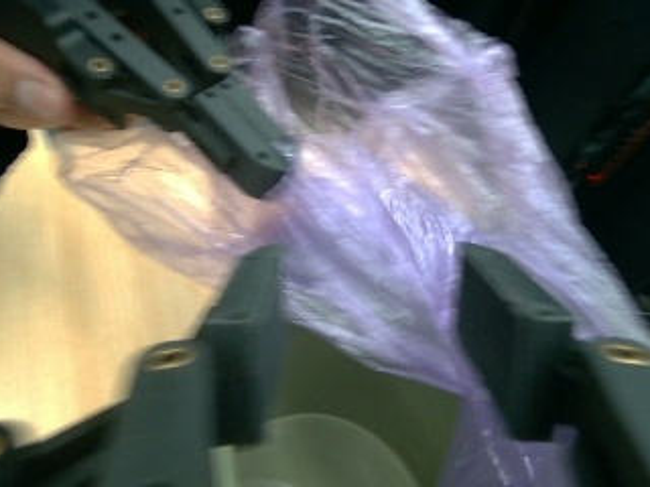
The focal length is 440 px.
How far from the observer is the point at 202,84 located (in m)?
0.161

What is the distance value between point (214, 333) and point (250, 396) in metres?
0.011

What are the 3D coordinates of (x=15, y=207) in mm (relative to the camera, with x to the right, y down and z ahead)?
(-262, -30, 376)

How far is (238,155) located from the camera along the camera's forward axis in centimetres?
13.8

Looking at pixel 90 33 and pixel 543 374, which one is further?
pixel 90 33

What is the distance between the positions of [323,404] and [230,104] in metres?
0.258

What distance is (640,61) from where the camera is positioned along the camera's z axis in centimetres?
124.7

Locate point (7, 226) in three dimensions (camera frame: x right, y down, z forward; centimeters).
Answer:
(-25.9, -1.4, 36.2)

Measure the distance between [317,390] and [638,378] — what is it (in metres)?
0.293

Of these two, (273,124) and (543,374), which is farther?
(273,124)

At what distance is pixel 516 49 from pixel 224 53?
1494 millimetres

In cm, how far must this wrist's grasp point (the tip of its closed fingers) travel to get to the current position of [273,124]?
6.1

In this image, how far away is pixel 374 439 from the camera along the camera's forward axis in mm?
337

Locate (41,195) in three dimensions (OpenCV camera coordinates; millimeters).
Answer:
(-252, -43, 394)

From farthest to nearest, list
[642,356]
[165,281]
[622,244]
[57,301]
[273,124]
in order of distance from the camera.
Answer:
[622,244] > [165,281] > [57,301] > [273,124] > [642,356]

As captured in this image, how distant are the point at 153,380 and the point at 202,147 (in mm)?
100

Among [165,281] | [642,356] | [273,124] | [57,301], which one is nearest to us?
[642,356]

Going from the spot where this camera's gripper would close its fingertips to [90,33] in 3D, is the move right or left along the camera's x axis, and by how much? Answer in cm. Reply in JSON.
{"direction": "left", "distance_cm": 8.8}

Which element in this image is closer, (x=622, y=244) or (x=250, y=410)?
(x=250, y=410)

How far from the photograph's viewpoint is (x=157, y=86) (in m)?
0.146

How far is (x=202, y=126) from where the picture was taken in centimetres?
14.1

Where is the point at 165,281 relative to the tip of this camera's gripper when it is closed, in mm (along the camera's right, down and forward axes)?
(-146, 25, 264)

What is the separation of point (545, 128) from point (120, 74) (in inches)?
62.40

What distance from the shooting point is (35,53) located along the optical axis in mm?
149

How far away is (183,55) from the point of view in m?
0.162

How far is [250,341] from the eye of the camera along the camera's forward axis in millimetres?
67

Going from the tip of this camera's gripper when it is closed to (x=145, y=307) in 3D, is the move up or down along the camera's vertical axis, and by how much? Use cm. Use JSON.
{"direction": "down", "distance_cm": 4.4}
